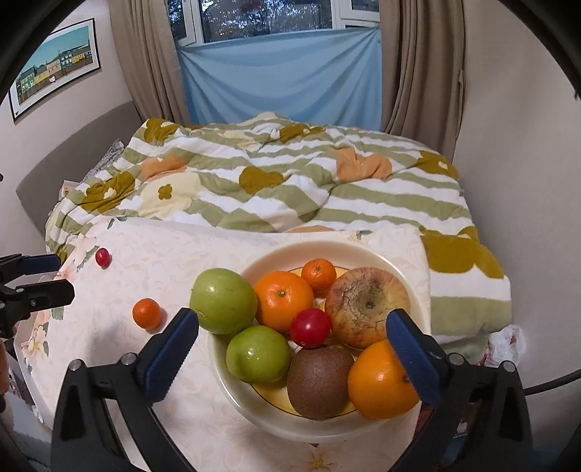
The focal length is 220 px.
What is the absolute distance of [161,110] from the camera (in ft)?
3.762

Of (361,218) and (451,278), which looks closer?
(451,278)

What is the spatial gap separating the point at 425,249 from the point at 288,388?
1.279 ft

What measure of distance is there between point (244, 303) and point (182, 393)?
0.128 meters

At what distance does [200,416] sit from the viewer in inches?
6.10

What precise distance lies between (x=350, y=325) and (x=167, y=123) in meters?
1.245

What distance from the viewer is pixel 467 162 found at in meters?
0.749

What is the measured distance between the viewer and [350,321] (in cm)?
15.5

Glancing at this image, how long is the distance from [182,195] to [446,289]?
2.656 feet

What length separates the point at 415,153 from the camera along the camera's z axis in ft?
2.519

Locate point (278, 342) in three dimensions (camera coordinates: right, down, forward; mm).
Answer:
(-10, 71, 157)

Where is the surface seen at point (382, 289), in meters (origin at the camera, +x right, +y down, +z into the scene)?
(0.070, 0.031, 0.159)

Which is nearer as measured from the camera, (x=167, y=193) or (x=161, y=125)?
(x=167, y=193)

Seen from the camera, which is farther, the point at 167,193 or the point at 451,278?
the point at 167,193

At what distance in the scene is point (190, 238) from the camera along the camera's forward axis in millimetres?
313

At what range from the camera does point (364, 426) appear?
0.119 metres

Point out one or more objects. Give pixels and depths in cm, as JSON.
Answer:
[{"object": "cream bowl", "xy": [327, 248], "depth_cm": 24.1}, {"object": "small red fruit", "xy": [311, 327], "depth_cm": 15.8}]

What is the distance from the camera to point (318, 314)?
0.164 meters
